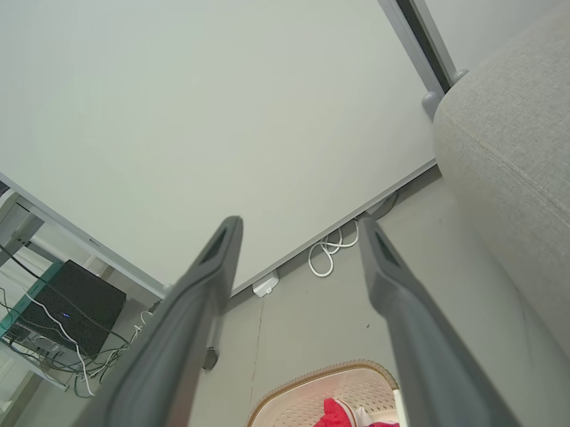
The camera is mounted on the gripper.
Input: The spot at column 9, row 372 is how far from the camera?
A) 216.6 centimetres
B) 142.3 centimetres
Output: A)
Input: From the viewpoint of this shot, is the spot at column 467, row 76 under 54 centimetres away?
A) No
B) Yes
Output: B)
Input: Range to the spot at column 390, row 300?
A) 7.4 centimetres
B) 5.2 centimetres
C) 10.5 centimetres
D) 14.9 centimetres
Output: A)
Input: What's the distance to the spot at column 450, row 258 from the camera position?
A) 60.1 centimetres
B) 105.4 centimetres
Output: A)
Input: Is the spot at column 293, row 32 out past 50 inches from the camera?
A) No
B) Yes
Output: A)
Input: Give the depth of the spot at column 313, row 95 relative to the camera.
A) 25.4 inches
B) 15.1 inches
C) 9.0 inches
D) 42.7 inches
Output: A)
